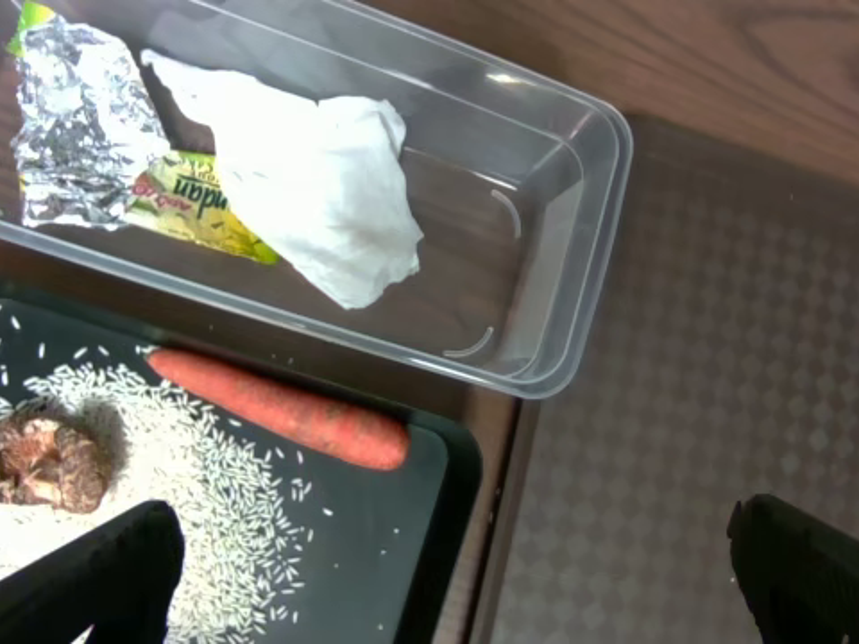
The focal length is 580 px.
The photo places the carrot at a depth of 0.28 metres.
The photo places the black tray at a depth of 0.31 metres.
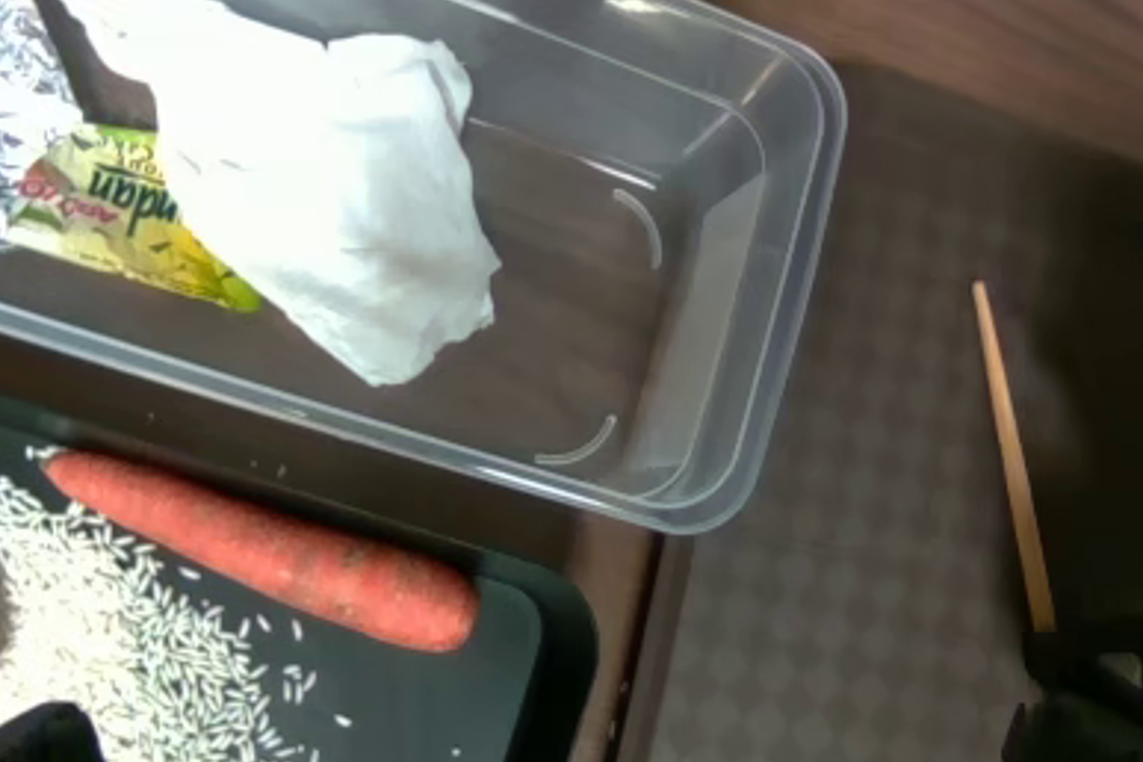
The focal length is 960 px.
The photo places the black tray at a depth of 0.31 metres.
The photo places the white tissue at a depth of 0.29 metres.
